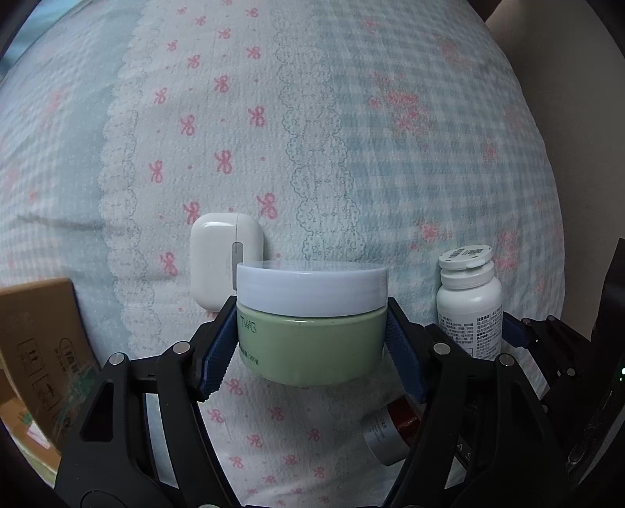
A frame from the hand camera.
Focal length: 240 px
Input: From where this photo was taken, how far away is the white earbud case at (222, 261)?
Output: 0.128 m.
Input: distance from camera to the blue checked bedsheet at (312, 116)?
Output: 0.147 m.
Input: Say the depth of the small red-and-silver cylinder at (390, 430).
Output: 0.125 m.
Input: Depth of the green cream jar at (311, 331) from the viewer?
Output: 0.077 m.
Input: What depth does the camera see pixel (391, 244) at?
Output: 0.154 m.
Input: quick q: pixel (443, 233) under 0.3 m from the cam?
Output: Yes.
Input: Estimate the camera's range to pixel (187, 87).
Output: 0.133 m.
